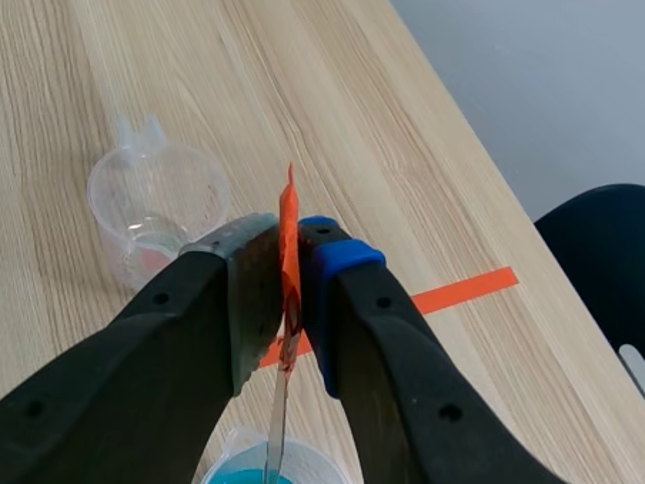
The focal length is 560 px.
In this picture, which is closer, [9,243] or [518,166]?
[9,243]

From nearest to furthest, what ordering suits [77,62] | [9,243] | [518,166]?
[9,243]
[77,62]
[518,166]

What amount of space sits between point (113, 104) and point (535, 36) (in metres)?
0.714

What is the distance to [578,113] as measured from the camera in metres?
0.999

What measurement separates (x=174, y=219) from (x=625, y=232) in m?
0.475

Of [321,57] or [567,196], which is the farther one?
[567,196]

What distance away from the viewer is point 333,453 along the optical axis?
41.7cm

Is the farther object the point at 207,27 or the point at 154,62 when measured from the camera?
the point at 207,27

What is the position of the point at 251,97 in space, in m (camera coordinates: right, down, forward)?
(-0.072, -0.148, 0.573)

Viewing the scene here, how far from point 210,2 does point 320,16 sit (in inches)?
5.23

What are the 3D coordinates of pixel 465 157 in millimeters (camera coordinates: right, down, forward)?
(162, -95, 624)

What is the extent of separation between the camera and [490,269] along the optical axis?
1.811ft

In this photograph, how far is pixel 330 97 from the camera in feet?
1.993

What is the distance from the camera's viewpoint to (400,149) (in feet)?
1.968

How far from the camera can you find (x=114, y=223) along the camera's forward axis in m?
0.445

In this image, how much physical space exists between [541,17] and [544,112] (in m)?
0.190

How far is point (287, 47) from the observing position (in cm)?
62.7

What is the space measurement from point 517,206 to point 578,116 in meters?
0.508

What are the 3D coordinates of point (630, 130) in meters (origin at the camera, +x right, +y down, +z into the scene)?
(0.566, -0.205, 0.994)

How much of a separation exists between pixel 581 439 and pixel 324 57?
47.2 centimetres

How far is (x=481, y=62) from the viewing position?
977mm

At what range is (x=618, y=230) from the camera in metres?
0.603

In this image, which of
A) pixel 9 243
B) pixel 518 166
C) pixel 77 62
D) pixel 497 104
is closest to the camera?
pixel 9 243
